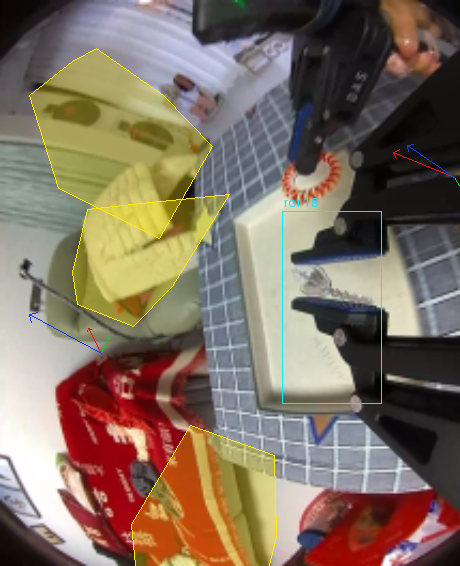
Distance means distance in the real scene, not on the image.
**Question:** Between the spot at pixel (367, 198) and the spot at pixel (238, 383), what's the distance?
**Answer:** 34.2 cm

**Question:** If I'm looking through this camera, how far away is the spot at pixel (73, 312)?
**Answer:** 89.8 cm

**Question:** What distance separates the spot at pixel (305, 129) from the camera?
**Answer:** 13.0 cm

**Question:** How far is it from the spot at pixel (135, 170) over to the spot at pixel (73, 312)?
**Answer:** 79.3 cm

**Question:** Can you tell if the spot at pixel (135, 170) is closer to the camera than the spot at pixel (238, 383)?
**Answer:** no

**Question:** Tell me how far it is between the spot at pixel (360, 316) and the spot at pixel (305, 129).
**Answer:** 14.0 cm

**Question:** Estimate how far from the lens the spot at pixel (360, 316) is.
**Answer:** 6.8 cm

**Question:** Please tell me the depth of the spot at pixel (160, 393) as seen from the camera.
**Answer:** 69.4 cm

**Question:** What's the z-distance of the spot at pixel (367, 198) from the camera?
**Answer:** 5.9 cm

